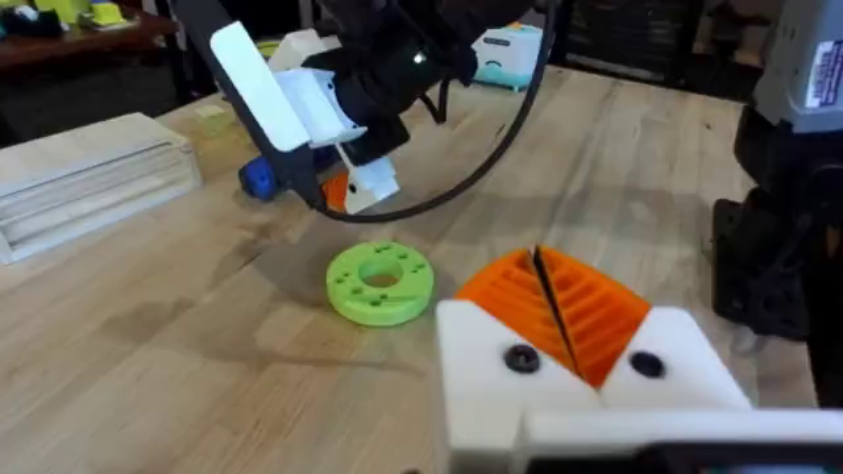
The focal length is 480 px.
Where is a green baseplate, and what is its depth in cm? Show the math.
Pixel: (378, 271)
Edge pixels: (327, 284), (432, 284)
Span in pixels = 432 - 327 = 105 px
Physical span ≈ 8.5 cm
Depth = focal length * physical span / span in pixels = 480 * 8.5 / 105 = 38.9 cm
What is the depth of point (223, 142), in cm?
60.6
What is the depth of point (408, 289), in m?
0.382
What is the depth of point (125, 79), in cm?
295.4
